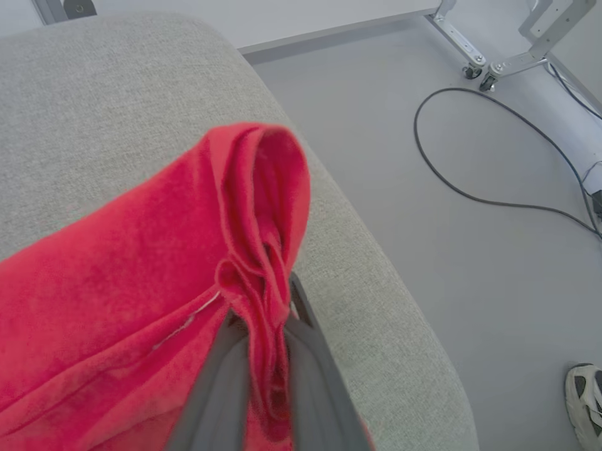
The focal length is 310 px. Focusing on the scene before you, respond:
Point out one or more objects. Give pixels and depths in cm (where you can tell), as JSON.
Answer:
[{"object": "garment", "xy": [116, 300]}, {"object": "floor", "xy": [399, 219], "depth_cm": 62.5}]

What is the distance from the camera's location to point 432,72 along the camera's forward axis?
81.1 centimetres

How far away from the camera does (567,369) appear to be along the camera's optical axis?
0.56 m

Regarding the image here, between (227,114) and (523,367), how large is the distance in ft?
2.03

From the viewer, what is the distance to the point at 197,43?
0.29 meters

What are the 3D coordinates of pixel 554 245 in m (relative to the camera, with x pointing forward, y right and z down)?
(0.659, 0.504, 0.041)

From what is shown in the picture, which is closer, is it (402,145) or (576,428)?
(576,428)

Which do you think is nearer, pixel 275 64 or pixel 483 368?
pixel 483 368

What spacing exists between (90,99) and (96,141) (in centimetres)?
4.7

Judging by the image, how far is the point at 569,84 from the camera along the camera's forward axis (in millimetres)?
902

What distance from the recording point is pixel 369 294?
21.9 cm

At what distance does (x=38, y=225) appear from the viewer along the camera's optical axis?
0.588 feet

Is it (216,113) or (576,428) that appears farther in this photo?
(576,428)

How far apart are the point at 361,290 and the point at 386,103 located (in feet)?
2.10

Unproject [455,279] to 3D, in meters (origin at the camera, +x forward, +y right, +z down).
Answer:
(0.593, 0.279, 0.098)

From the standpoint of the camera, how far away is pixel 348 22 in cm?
73.2

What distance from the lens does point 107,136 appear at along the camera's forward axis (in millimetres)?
220

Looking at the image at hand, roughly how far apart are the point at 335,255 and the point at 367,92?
63.6cm
